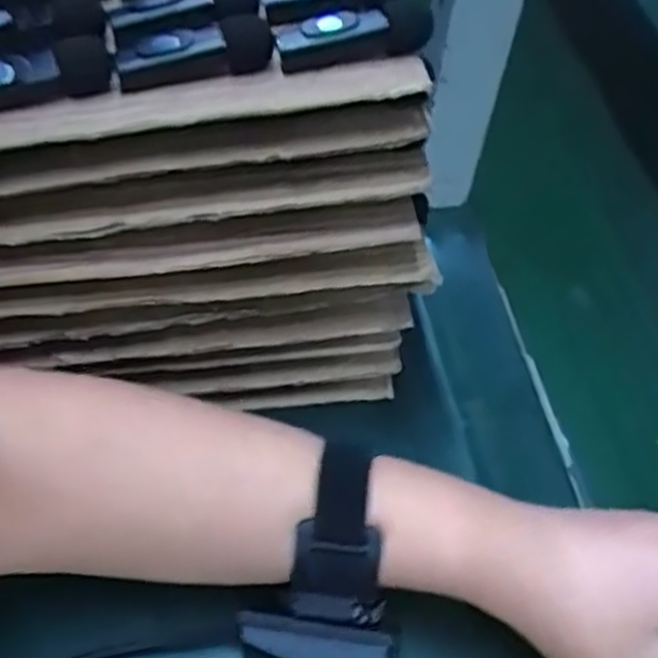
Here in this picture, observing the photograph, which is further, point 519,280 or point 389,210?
point 519,280

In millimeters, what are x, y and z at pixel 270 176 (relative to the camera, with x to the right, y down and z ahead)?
(-26, -67, 351)

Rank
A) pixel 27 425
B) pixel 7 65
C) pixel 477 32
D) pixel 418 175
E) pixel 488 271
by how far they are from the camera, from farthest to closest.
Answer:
pixel 488 271 > pixel 477 32 > pixel 418 175 > pixel 7 65 > pixel 27 425

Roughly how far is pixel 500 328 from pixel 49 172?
0.923ft

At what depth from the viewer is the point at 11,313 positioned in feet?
1.17

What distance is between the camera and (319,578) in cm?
30.1

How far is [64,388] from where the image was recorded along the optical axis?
0.983ft

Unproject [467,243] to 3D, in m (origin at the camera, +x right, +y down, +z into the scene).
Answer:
(0.090, -0.055, 0.511)

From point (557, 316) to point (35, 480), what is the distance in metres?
0.36

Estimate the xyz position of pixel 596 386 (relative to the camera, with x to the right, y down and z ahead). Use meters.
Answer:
(0.181, 0.040, 0.521)

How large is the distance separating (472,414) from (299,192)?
170 millimetres

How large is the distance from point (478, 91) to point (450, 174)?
61 mm

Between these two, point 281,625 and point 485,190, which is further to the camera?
point 485,190

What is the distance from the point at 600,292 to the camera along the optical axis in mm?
520

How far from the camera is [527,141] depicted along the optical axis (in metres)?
0.49

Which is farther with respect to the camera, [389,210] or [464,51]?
[464,51]

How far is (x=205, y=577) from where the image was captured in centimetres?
31.8

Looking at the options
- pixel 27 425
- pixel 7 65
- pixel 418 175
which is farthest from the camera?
pixel 418 175

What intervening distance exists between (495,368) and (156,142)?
0.25 metres

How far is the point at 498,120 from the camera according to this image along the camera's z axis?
48.6 centimetres

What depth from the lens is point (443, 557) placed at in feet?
0.97

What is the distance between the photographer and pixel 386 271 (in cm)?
37.5

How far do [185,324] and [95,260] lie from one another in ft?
0.18
